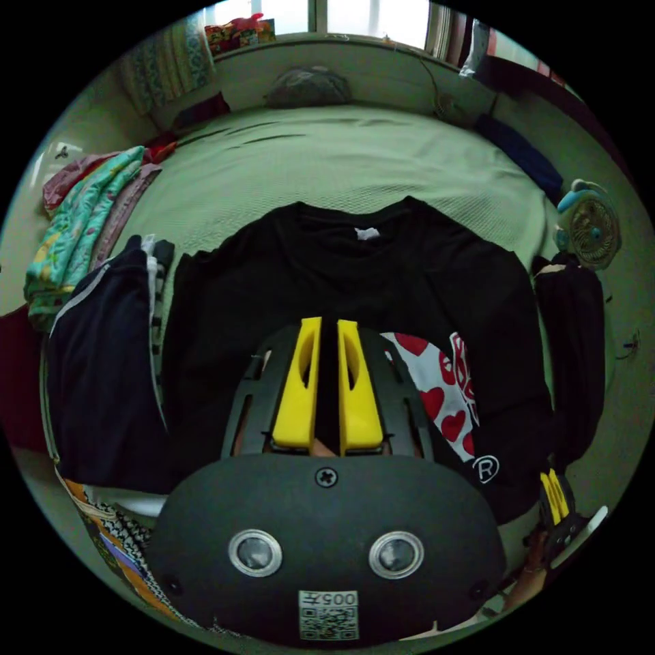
The picture puts the black T-shirt @ (286, 286) at a depth of 20 centimeters.
The 3D distance between the black T-shirt @ (286, 286) and pixel (348, 308) comes to 7 centimeters.
Along the camera's viewing axis, pixel (175, 236) is 23 centimeters out.
Behind pixel (397, 339), at a greater camera distance, sits pixel (353, 172), by 8 centimeters.
Relative to the camera, pixel (345, 277) sits at a depth of 21 centimeters.
Looking through the camera, pixel (348, 308) is about 20 centimeters away.
The z-distance from the camera to pixel (297, 286) is 20 centimeters.
